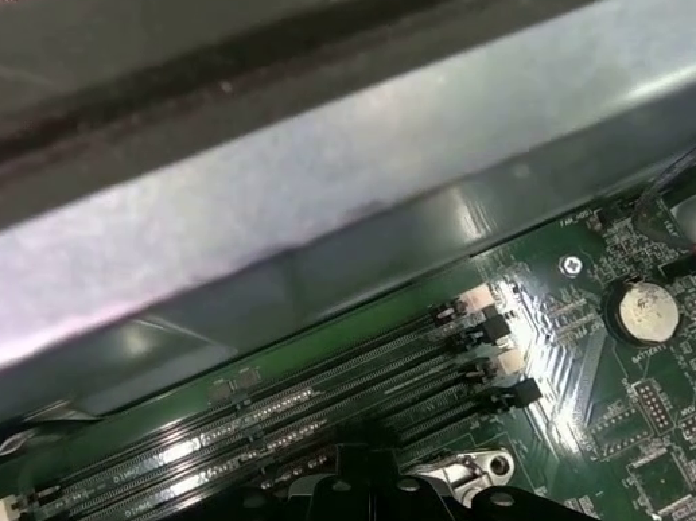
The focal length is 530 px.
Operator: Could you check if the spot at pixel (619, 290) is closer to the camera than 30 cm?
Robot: Yes
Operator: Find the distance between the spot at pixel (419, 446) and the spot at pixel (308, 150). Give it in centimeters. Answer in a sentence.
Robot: As the crow flies, the spot at pixel (419, 446) to the spot at pixel (308, 150) is 15.8 cm.
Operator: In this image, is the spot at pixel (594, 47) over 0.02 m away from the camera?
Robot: Yes
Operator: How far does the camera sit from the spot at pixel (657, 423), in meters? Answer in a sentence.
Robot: The camera is separated from the spot at pixel (657, 423) by 0.177 m.
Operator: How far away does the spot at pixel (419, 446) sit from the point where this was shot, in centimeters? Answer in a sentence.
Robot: In camera coordinates, the spot at pixel (419, 446) has a depth of 17.0 cm.
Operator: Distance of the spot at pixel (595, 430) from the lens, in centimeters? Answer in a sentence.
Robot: From the lens, the spot at pixel (595, 430) is about 17.6 cm away.
